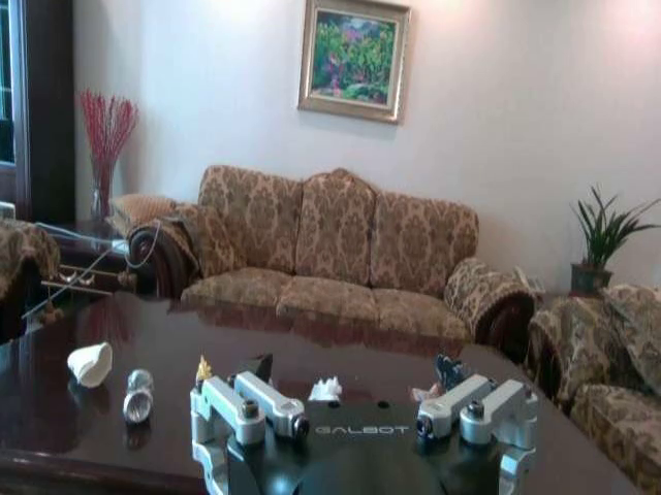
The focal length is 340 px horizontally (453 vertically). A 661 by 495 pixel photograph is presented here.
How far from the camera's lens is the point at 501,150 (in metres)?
2.662

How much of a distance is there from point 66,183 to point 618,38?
14.502 feet

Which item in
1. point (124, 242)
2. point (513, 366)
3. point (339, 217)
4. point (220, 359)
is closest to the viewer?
point (220, 359)

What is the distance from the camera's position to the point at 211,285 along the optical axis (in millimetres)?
1906

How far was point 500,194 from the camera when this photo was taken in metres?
2.694

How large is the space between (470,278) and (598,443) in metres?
0.933

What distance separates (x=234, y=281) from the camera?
1991 millimetres

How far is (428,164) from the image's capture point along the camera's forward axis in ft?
8.826

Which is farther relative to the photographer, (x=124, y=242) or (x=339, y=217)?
(x=339, y=217)

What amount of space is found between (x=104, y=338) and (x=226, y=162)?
1.834 m

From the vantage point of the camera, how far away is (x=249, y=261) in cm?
242.1

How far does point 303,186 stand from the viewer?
2501mm

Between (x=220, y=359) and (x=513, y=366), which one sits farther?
(x=513, y=366)

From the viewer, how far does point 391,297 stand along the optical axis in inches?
85.20

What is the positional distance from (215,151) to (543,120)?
8.616ft

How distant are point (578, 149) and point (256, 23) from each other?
265.2 centimetres

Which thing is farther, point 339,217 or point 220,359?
point 339,217

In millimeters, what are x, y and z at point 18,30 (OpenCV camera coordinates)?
(-2114, -1116, 2249)

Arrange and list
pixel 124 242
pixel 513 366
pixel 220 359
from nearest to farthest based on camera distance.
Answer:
pixel 220 359, pixel 513 366, pixel 124 242

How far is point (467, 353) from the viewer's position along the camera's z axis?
1380mm

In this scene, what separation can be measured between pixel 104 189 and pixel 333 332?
2.234 m

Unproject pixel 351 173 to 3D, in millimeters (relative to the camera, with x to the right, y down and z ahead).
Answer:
(142, -474, 2686)

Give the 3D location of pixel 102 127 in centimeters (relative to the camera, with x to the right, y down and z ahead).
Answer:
(-177.4, -72.2, 255.9)
